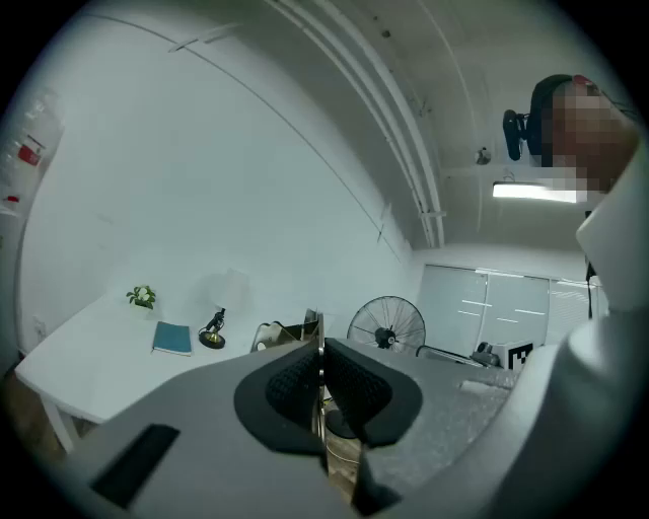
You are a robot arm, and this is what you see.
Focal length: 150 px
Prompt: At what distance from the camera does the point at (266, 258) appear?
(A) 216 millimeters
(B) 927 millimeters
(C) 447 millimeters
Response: (B) 927 millimeters

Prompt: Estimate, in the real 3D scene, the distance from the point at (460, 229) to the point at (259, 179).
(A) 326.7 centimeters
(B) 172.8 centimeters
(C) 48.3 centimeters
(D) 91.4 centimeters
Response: (A) 326.7 centimeters

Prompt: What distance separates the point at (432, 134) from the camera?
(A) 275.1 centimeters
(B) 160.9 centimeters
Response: (B) 160.9 centimeters

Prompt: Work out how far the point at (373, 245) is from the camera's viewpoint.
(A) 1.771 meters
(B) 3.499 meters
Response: (A) 1.771 meters

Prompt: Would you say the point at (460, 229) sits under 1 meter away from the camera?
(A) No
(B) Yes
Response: (A) No

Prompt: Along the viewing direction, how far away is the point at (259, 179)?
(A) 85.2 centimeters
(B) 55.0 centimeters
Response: (A) 85.2 centimeters

